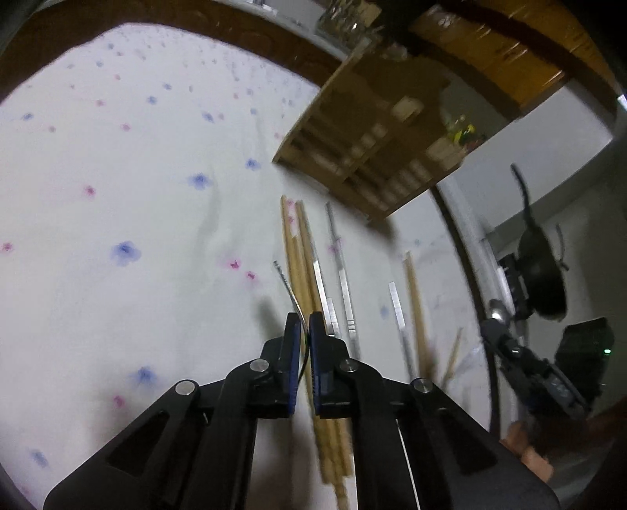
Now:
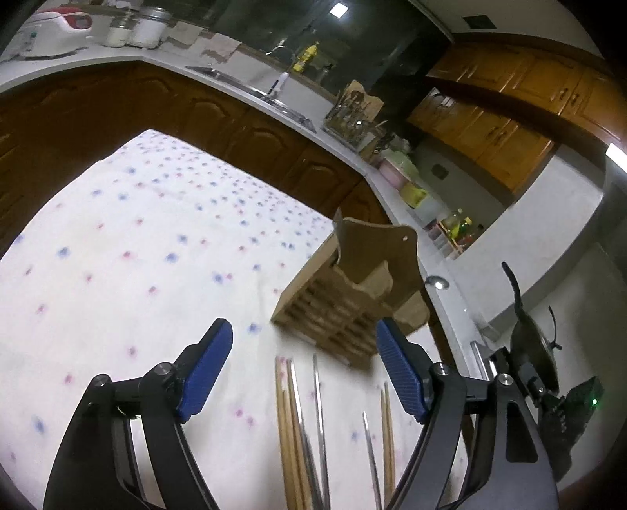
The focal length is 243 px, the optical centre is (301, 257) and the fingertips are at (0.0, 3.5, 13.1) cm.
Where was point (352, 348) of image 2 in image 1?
[373, 196]
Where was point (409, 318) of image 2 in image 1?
[443, 156]
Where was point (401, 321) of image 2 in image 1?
[435, 158]
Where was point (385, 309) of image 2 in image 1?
[416, 137]
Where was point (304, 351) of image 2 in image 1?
[315, 198]
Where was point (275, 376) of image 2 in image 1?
[281, 219]
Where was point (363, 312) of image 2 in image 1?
[389, 140]
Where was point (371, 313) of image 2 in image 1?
[399, 141]
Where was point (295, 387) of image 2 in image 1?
[309, 233]
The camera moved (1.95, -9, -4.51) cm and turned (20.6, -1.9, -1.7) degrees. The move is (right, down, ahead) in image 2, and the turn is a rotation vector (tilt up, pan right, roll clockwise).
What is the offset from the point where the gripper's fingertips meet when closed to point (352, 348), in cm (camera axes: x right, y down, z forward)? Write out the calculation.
Same point in image 1: (373, 196)
Lens distortion: too large to triangulate
Depth ≈ 29.4 cm
Right of the camera ≈ 6.6 cm
Down from the camera ≈ 11.7 cm
Offset = (right, down, depth) - fingertips = (6.6, 11.7, 29.4) - (0.0, 3.5, 13.1) = (6.6, 8.2, 16.3) cm
Between the fingers? no
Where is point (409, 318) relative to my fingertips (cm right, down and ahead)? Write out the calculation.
Same point in image 1: (443, 156)
Lens distortion: too large to triangulate
Depth ≈ 26.7 cm
Right of the camera ≈ 13.1 cm
Down from the camera ≈ 7.3 cm
Offset = (right, down, depth) - fingertips = (13.1, 7.3, 26.7) - (0.0, 3.5, 13.1) = (13.1, 3.8, 13.6) cm
Between the fingers? no
